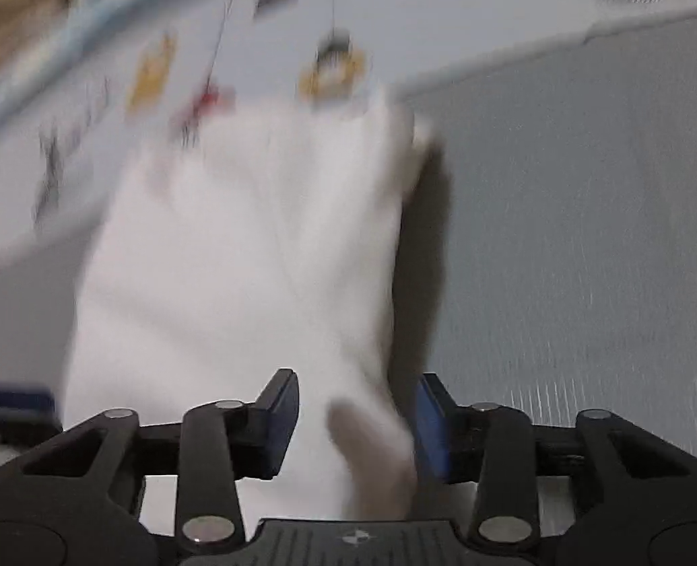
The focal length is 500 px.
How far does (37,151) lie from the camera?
599mm

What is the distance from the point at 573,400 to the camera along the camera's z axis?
7.97 inches

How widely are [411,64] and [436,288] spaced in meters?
0.175

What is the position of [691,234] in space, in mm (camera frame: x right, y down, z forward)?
(166, -22, 202)

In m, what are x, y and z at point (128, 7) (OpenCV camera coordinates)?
(-0.349, -0.428, 0.650)

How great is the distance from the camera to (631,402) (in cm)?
18.9

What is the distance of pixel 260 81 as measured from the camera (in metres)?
0.403

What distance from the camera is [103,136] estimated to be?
1.656ft

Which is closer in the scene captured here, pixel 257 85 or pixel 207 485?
pixel 207 485

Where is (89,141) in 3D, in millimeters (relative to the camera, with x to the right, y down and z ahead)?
(-305, -163, 519)

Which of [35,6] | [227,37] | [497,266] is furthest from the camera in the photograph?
[35,6]

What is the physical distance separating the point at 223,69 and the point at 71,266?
238mm

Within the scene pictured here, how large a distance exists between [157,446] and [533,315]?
0.187 metres

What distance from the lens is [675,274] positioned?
200mm

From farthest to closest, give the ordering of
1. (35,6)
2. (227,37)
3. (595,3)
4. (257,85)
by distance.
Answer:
(35,6), (227,37), (257,85), (595,3)

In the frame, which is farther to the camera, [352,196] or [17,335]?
[17,335]

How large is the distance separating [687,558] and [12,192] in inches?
30.24

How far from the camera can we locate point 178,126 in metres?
0.433

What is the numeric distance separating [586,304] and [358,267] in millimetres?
108

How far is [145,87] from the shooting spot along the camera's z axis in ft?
1.663

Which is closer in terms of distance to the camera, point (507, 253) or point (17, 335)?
point (507, 253)

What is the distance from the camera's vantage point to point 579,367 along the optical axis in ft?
0.677
